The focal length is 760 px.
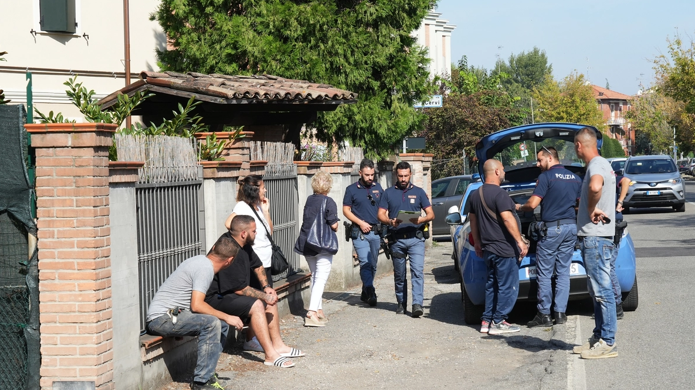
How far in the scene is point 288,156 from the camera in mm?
10466

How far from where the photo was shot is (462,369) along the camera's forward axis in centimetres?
693

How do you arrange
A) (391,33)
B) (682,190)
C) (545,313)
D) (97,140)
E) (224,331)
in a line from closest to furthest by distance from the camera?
(97,140), (224,331), (545,313), (391,33), (682,190)

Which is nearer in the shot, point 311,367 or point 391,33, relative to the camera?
point 311,367

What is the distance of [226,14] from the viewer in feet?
49.5

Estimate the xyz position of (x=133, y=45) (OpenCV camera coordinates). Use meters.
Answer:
(-4.92, -3.43, 17.47)

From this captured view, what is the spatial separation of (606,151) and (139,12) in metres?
67.8

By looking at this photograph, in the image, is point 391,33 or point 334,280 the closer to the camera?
point 334,280

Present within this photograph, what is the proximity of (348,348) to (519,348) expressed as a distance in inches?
68.8

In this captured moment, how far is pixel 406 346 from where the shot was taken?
7.87 meters

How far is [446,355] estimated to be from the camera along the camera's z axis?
7510mm

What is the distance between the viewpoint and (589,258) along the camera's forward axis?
6.90 m

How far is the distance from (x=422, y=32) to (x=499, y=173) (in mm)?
45661

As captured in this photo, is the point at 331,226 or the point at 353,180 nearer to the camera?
the point at 331,226

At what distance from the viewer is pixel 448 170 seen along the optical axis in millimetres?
29836

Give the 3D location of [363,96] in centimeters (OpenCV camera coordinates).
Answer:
(33, -198, 1527)

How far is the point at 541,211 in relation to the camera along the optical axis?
8.52 m

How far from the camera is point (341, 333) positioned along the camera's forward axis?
864 centimetres

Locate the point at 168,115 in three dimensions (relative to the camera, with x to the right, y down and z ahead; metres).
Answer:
(-2.66, -1.19, 11.31)

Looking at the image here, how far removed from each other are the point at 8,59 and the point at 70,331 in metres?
11.5

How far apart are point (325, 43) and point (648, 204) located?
45.0 ft

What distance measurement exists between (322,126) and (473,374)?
894 cm

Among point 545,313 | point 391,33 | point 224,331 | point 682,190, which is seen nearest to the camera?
point 224,331
